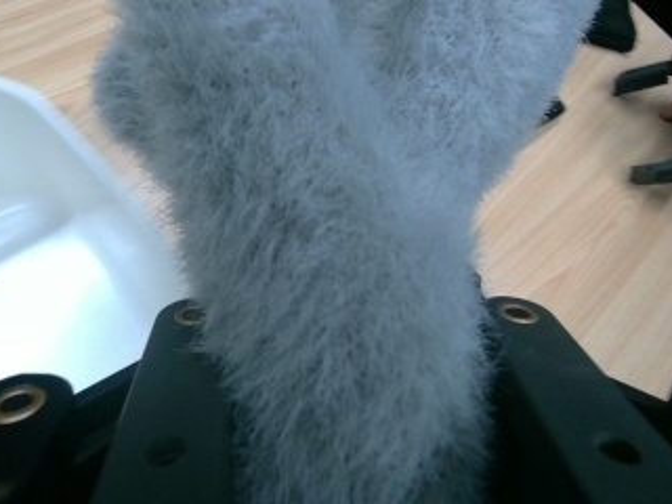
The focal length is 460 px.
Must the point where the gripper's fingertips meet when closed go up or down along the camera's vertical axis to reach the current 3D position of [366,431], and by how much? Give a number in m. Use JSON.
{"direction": "down", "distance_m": 0.022}

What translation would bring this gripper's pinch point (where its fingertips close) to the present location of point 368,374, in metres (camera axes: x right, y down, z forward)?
(0.004, 0.014, -0.051)

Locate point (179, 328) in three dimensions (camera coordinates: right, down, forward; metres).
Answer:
(-0.028, 0.014, 0.079)

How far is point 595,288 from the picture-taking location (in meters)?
0.358

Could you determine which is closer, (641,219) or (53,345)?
(53,345)

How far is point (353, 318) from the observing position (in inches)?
2.44

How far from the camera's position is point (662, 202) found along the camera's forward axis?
0.418 metres

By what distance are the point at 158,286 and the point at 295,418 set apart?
206 mm

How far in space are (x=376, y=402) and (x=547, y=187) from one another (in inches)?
14.34

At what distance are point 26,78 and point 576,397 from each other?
1.094ft

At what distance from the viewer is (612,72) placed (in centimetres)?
46.6

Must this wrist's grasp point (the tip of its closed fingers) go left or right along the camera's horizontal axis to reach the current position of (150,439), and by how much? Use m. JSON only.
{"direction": "left", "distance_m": 0.023}

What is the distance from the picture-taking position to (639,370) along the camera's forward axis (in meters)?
0.344

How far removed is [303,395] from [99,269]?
220 mm

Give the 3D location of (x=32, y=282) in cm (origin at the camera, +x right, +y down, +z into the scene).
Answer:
(-16.1, 1.6, 22.8)

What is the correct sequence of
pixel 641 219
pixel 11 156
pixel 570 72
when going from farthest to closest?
1. pixel 570 72
2. pixel 641 219
3. pixel 11 156

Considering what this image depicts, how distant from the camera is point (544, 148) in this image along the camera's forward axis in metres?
0.395

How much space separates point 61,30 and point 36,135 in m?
0.141

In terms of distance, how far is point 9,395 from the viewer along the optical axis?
0.061 metres

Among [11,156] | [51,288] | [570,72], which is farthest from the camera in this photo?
[570,72]

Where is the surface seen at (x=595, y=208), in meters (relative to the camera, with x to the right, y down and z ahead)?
(0.210, -0.035, 0.389)

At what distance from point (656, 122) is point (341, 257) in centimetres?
51.2

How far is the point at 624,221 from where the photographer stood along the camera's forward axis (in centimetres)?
39.4

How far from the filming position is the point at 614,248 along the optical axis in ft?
1.245

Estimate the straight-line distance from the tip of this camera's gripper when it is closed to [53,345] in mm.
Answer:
187

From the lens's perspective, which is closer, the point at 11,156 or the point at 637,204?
the point at 11,156

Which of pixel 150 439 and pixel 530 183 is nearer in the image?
pixel 150 439
